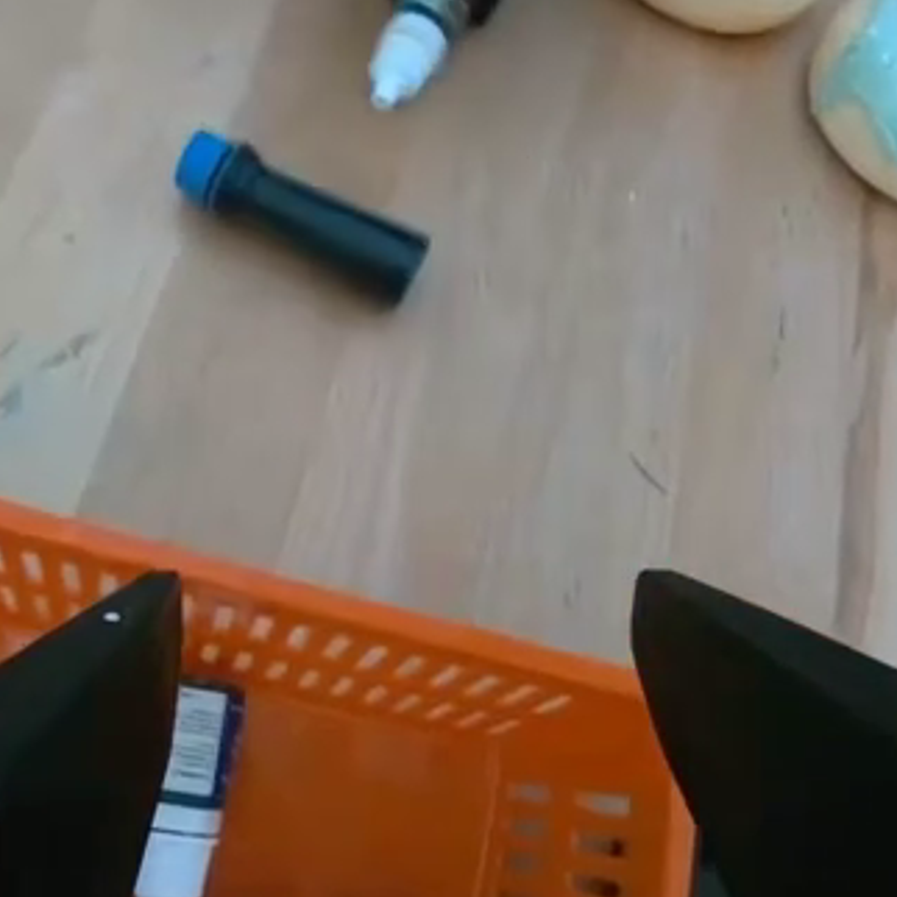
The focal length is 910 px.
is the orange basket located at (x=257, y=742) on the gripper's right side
No.
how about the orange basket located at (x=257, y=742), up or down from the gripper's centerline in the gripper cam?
down
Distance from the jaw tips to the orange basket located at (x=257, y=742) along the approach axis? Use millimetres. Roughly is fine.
65
